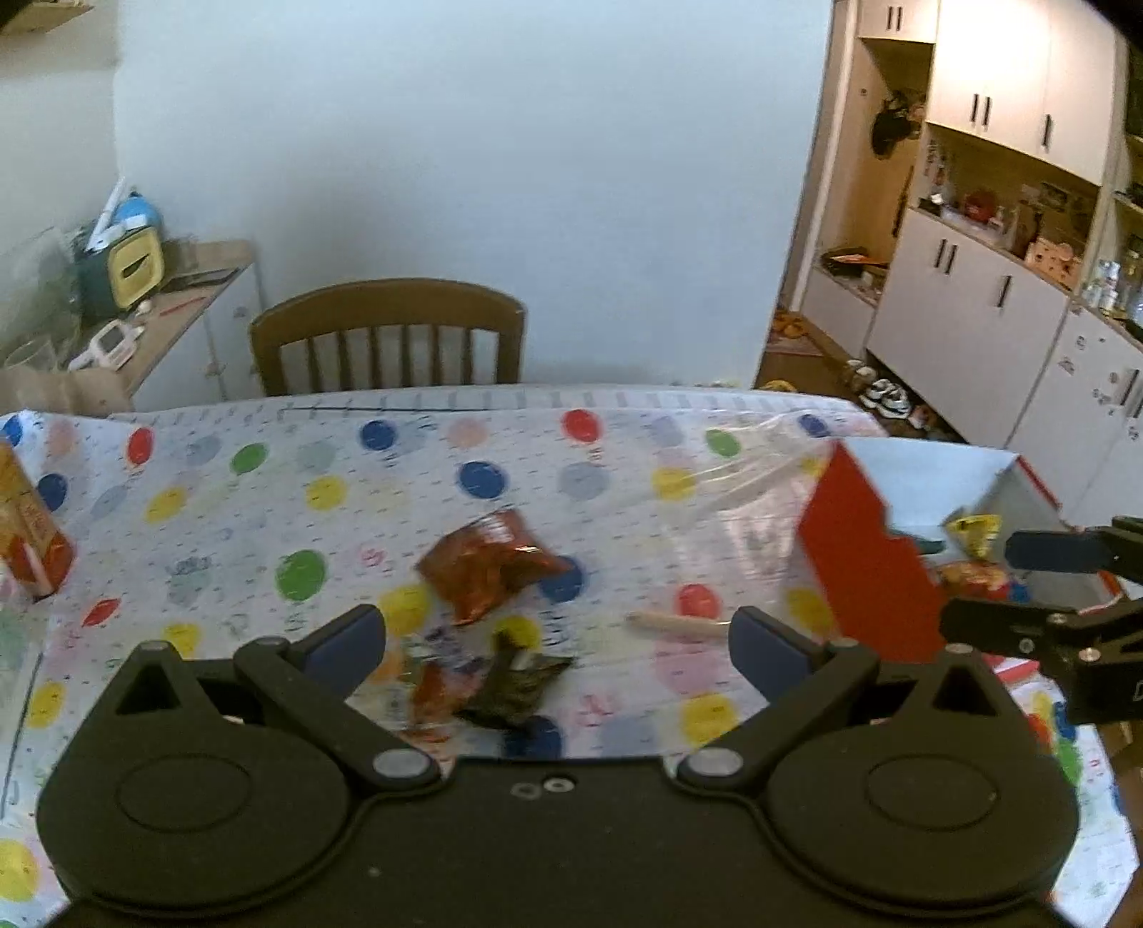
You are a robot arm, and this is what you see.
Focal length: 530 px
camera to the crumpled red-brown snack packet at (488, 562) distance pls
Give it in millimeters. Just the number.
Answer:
347
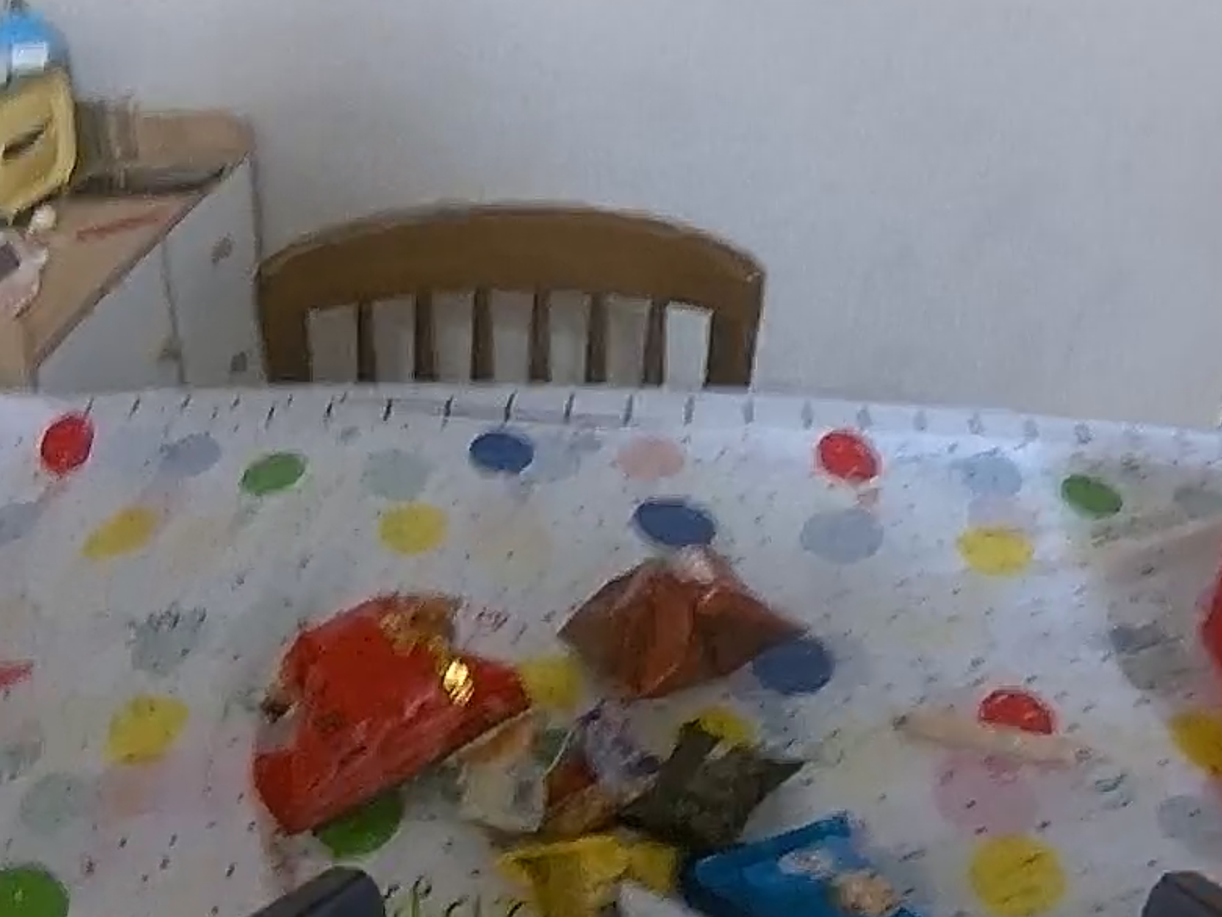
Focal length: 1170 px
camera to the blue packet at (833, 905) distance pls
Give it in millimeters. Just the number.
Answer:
392
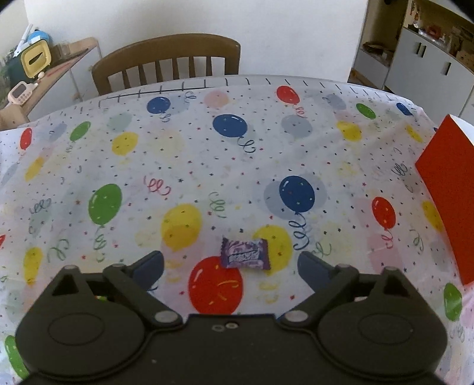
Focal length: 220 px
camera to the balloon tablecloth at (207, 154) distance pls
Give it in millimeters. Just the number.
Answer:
249
